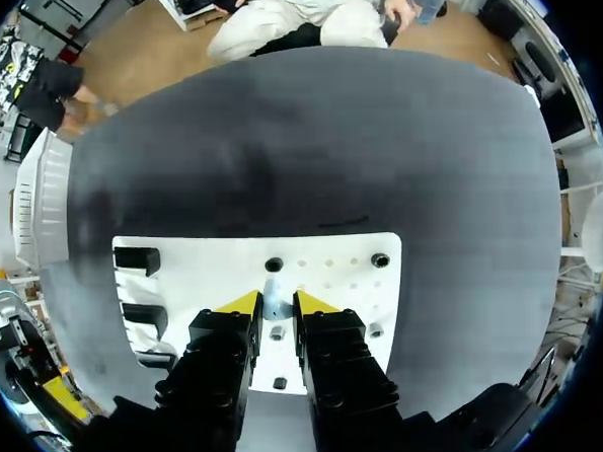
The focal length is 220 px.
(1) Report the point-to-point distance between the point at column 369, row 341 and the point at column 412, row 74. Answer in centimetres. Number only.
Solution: 26.4
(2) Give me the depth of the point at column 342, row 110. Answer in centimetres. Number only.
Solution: 16.8
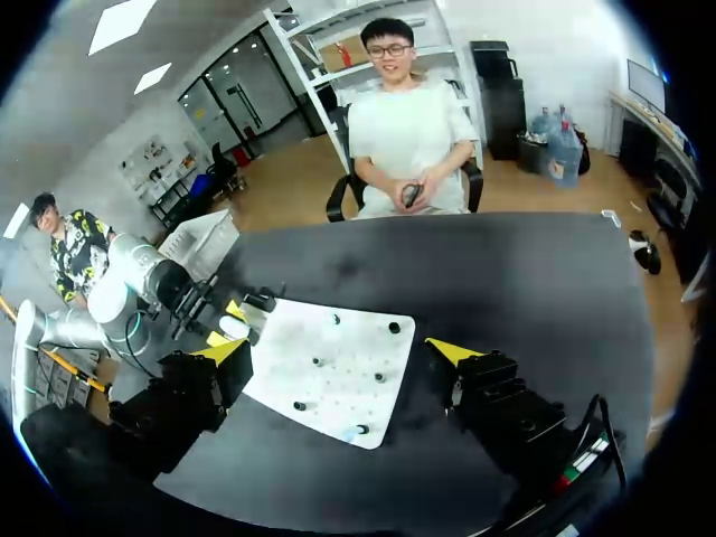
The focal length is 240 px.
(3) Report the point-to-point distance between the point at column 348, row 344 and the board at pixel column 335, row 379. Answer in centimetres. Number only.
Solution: 4.8
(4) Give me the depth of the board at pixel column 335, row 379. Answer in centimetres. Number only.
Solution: 25.2
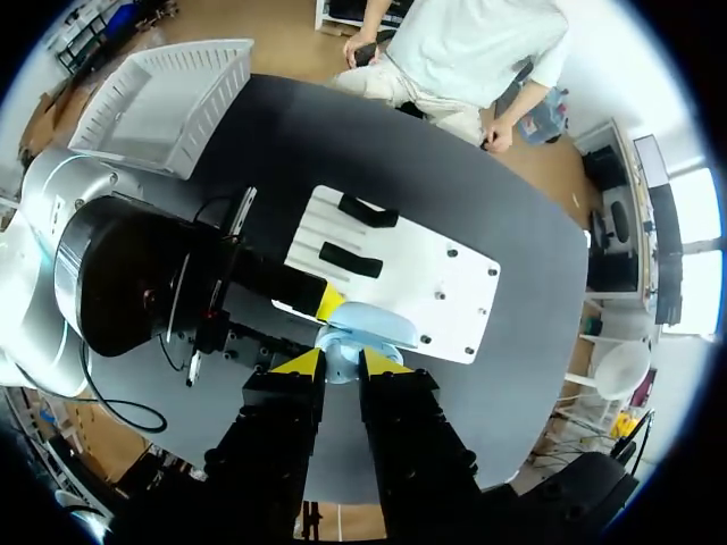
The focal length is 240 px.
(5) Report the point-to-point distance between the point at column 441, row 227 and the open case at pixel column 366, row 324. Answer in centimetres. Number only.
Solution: 25.0
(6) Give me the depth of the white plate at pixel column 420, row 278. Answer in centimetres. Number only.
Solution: 30.1
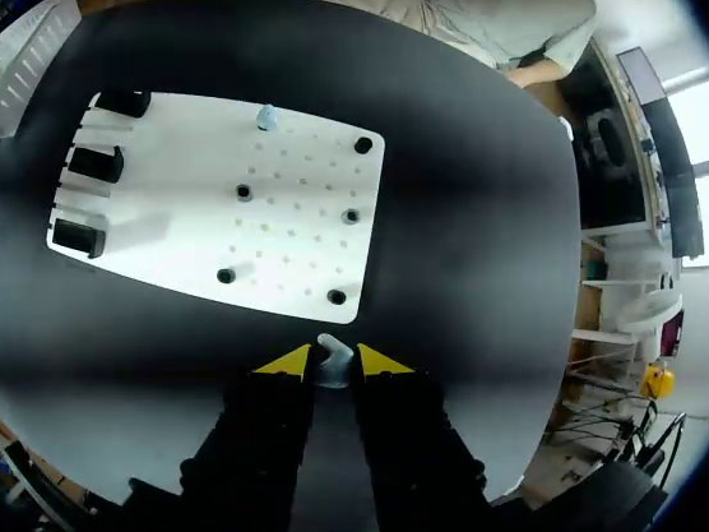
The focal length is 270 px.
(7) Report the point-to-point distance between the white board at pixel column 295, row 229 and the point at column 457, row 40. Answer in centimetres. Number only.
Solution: 189.7
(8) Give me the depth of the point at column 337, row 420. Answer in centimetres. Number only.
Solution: 20.7
